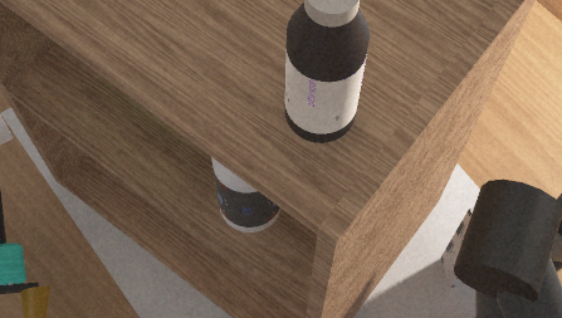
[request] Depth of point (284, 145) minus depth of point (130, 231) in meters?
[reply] -0.50 metres.
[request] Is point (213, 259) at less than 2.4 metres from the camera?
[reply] Yes.
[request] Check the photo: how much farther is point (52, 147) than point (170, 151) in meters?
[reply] 0.18 metres.
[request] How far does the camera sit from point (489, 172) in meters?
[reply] 1.15 metres.
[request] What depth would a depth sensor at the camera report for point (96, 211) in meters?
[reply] 1.12 metres.
